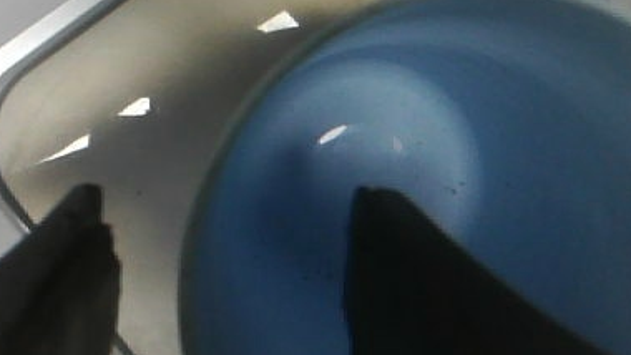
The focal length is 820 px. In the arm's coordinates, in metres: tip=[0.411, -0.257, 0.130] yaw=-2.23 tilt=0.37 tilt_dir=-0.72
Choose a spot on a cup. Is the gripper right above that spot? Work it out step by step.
Cup: pixel (505, 196)
Going straight down, the gripper lands at: (229, 242)
Error right in the picture: about 0.050 m
Error up in the picture: about 0.010 m
Picture right, in the arm's axes = (cos(yaw), sin(yaw)) = (cos(-2.23), sin(-2.23)) = (-0.612, -0.790)
Picture up, in the arm's axes = (-sin(yaw), cos(yaw)) = (0.790, -0.612)
Move = error right * picture right + error up * picture up = 0.050 * (-0.612, -0.790) + 0.010 * (0.790, -0.612) = (-0.023, -0.046) m
Goal = tip + move = (0.411, -0.257) + (-0.023, -0.046) = (0.388, -0.303) m
Distance to move = sqrt((-0.023)^2 + (-0.046)^2) = 0.051 m
Lined up (within 0.02 m)? 0.051 >= 0.02, so no
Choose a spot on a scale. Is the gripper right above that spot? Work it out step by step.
Scale: pixel (208, 14)
Going straight down, the gripper lands at: (229, 242)
Error right in the picture: about -0.006 m
Error up in the picture: about 0.044 m
Picture right, in the arm's axes = (cos(yaw), sin(yaw)) = (cos(-2.23), sin(-2.23)) = (-0.612, -0.790)
Picture up, in the arm's axes = (-sin(yaw), cos(yaw)) = (0.790, -0.612)
Move = error right * picture right + error up * picture up = -0.006 * (-0.612, -0.790) + 0.044 * (0.790, -0.612) = (0.038, -0.022) m
Goal = tip + move = (0.411, -0.257) + (0.038, -0.022) = (0.449, -0.279) m
Distance to move = sqrt(0.038^2 + (-0.022)^2) = 0.044 m
Lined up (within 0.02 m)? 0.044 >= 0.02, so no
